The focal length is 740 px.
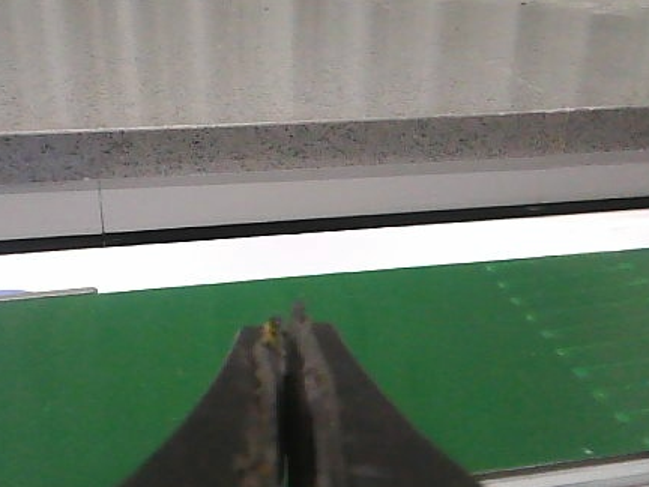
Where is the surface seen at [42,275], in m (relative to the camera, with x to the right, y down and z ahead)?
(-0.197, 0.023, 0.510)

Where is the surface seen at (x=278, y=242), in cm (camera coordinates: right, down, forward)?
(-3.6, -0.1, 57.2)

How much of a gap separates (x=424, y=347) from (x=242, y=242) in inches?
9.78

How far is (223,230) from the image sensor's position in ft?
1.897

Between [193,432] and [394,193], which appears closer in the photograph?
[193,432]

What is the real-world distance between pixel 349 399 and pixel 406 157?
0.493 metres

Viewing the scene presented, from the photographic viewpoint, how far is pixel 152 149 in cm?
52.0

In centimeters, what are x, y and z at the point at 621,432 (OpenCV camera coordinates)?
(11.7, 7.4, 30.8)

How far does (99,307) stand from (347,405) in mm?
298

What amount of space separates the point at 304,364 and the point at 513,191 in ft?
1.776

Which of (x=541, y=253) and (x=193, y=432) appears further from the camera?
(x=541, y=253)

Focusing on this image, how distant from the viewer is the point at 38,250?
546 mm

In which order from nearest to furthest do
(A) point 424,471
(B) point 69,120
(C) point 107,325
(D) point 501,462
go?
(A) point 424,471 → (D) point 501,462 → (C) point 107,325 → (B) point 69,120

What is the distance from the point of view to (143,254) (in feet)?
1.788

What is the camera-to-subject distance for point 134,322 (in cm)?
35.3

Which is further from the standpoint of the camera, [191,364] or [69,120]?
[69,120]

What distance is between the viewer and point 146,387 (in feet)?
1.024

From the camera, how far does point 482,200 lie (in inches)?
24.05

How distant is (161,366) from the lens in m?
0.325

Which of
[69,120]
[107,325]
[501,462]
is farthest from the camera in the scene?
[69,120]

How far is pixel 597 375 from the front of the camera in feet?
1.116

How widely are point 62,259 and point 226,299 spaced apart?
21.1 centimetres

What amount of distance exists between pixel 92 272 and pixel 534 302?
0.300 meters
